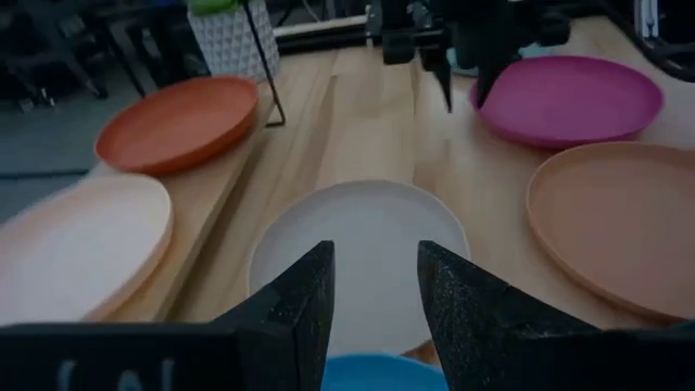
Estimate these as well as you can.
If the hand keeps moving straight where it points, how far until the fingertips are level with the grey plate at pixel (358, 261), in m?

0.174 meters

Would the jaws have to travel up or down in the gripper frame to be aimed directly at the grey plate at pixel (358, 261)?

Down

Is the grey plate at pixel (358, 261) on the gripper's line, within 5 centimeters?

No

